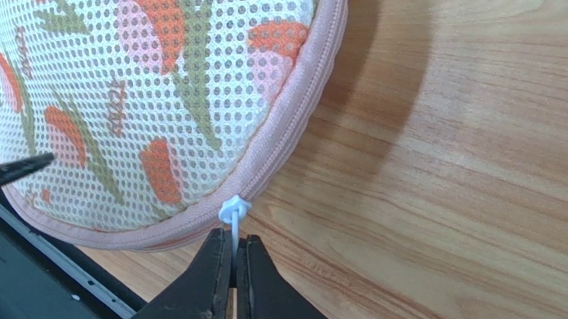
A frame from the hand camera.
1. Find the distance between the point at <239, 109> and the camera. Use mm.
Close to 138 millimetres.
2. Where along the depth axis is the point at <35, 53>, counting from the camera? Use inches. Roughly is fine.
7 inches from the camera.
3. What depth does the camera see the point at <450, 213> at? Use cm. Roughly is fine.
Its depth is about 16 centimetres.
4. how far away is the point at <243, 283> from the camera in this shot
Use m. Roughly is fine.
Around 0.10 metres.
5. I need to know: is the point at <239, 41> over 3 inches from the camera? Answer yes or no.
yes
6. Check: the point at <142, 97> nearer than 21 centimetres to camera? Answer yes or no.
yes
